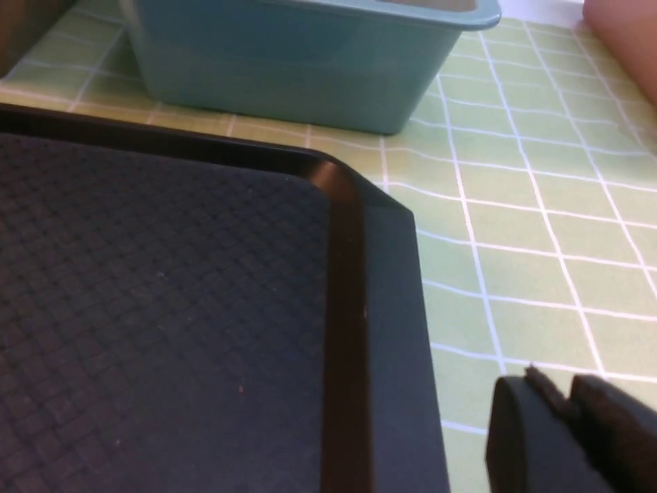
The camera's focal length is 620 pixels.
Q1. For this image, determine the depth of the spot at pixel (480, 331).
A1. 11.2 inches

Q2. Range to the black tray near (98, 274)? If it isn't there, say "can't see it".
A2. 10.2 inches

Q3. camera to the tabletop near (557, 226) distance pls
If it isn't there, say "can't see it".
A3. 13.8 inches

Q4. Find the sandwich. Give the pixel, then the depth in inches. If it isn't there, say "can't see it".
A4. can't see it

